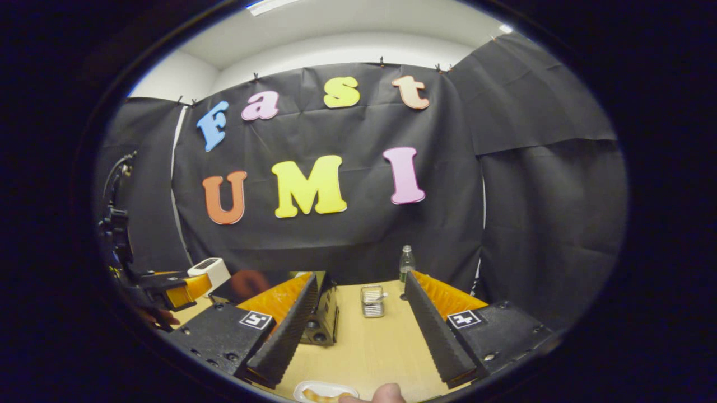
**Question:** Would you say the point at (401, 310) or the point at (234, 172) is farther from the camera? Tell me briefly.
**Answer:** My answer is the point at (234, 172).

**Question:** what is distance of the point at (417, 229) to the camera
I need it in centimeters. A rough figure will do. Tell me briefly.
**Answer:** Approximately 85 cm.

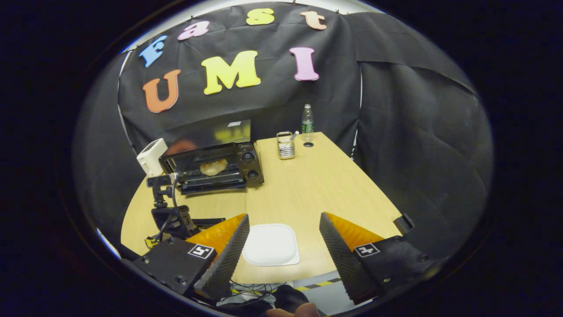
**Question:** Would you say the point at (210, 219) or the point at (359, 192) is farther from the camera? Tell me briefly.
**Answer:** My answer is the point at (359, 192).

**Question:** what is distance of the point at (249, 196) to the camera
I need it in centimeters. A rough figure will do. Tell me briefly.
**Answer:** Approximately 44 cm.

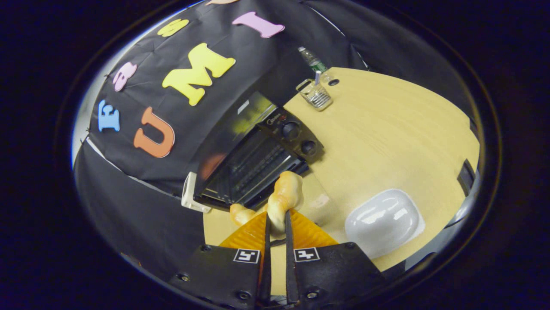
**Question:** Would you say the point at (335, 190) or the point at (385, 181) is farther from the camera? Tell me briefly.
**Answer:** My answer is the point at (335, 190).

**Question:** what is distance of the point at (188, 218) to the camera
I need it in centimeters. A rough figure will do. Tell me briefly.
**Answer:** Approximately 71 cm.

